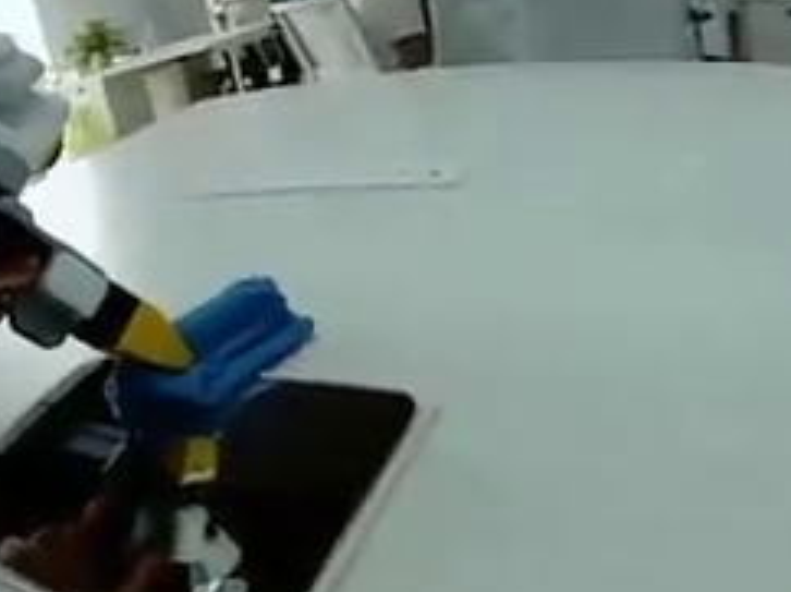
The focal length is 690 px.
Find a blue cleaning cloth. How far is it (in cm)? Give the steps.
Location: (243, 331)
Endpoints: (131, 431), (283, 302)
Size in pixels = √((283 − 131)² + (431 − 302)²) = 199 px
Physical size ≈ 10.6 cm
Depth = focal length × physical size / size in pixels = 690 × 10.6 / 199 = 36.8 cm
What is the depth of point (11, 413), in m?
0.371
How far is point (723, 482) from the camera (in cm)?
23.1
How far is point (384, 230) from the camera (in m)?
0.479
